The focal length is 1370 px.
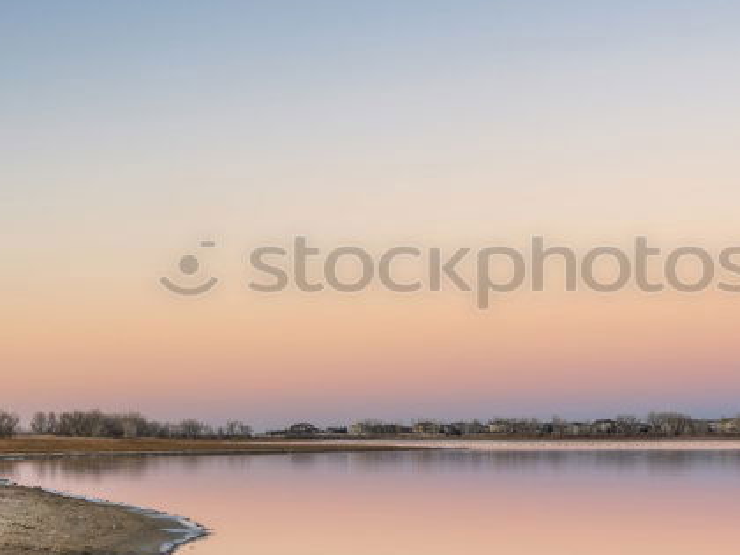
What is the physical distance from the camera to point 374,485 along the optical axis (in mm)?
66465

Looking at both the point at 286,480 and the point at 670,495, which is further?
the point at 286,480

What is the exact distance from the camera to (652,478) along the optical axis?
71968 millimetres

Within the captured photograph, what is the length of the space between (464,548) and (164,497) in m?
24.2

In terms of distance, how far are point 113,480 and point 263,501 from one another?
22.7 meters

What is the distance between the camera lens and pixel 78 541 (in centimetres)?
3158

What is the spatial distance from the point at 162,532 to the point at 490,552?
8638mm

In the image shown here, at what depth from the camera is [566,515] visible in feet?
146

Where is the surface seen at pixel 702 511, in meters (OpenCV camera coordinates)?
(11.20, 7.89, 45.77)

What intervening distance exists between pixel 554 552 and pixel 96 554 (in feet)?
34.6

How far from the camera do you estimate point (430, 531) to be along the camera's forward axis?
127 feet

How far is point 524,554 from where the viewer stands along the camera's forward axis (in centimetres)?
3201

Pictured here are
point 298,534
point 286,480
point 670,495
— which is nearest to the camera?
point 298,534

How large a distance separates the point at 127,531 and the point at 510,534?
33.3 feet

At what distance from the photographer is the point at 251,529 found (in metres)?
38.8

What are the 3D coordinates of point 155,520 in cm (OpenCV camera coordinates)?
(-612, 697, 3997)

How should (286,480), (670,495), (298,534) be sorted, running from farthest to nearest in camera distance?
(286,480)
(670,495)
(298,534)

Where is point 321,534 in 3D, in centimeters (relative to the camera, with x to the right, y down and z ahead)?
(-130, 696, 3746)

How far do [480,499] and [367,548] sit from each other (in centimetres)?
2065

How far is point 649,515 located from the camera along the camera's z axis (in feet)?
145

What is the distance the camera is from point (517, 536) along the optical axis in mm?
36718
